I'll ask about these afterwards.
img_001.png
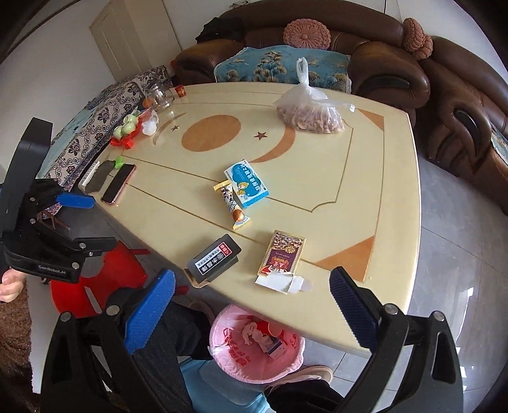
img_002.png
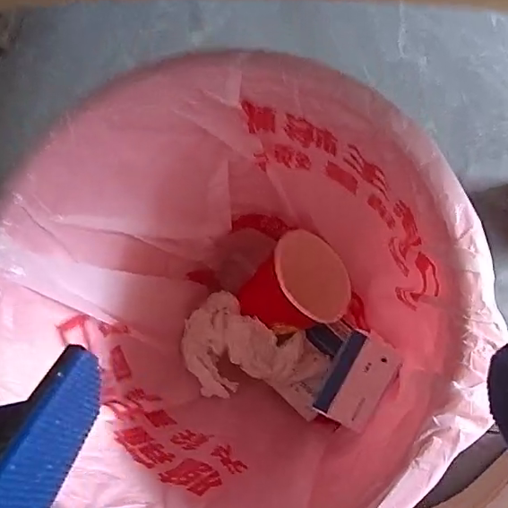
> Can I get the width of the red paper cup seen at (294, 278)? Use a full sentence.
In reality, the red paper cup seen at (294, 278) is 7 cm wide.
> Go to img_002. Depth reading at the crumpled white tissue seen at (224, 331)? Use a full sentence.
Relative to the camera, the crumpled white tissue seen at (224, 331) sits at a depth of 44 cm.
